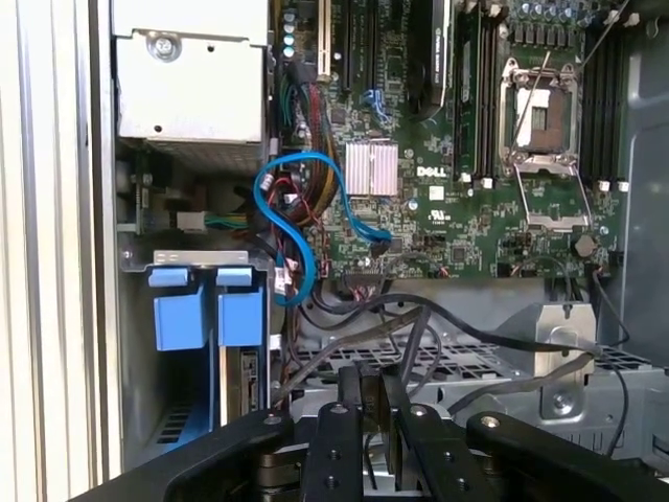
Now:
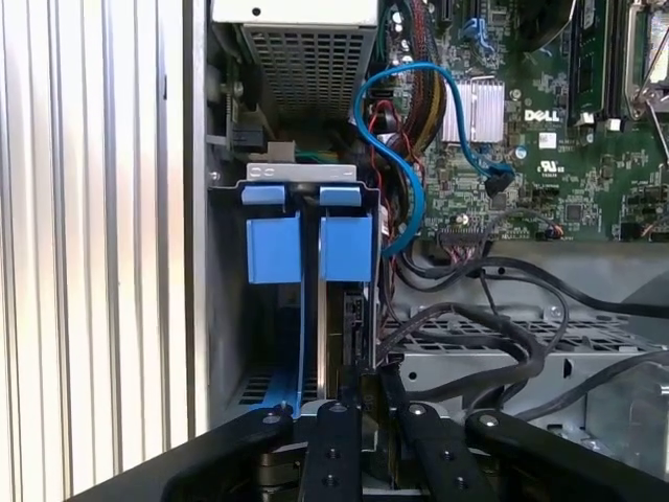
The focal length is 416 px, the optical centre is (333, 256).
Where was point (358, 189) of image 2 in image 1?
[249, 271]
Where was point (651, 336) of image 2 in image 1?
[512, 361]
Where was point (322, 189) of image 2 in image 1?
[219, 271]
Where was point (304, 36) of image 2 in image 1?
[202, 144]
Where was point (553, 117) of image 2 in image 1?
[441, 173]
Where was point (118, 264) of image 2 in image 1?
[42, 306]
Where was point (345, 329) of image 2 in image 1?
[242, 384]
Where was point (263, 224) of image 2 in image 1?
[169, 301]
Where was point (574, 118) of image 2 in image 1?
[457, 175]
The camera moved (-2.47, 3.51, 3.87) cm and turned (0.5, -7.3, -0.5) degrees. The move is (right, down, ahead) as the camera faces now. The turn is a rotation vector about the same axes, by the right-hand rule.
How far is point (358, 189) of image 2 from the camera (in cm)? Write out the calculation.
In image 1: (249, 271)
Lens distortion: small
Without the rotation = (249, 271) rotated by (-0.5, 7.3, 0.5) degrees = (303, 274)
Shift in y = 274 - 189 = 85 px
Pixels from centre = 274 - 256 = 18 px
Depth = (focal length * move down - pixels from centre * move ahead) / shift = (416 * 3.51 - 18 * 3.87) / 85 = (1460.16 - 69.66) / 85 = 1390.5 / 85 = 16.4 cm
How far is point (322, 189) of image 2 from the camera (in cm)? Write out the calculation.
In image 1: (219, 271)
Lens distortion: small
Without the rotation = (219, 271) rotated by (-0.5, 7.3, 0.5) degrees = (274, 273)
Shift in y = 273 - 189 = 84 px
Pixels from centre = 273 - 256 = 17 px
Depth = (focal length * move down - pixels from centre * move ahead) / shift = (416 * 3.51 - 17 * 3.87) / 84 = (1460.16 - 65.79) / 84 = 1394.37 / 84 = 16.6 cm
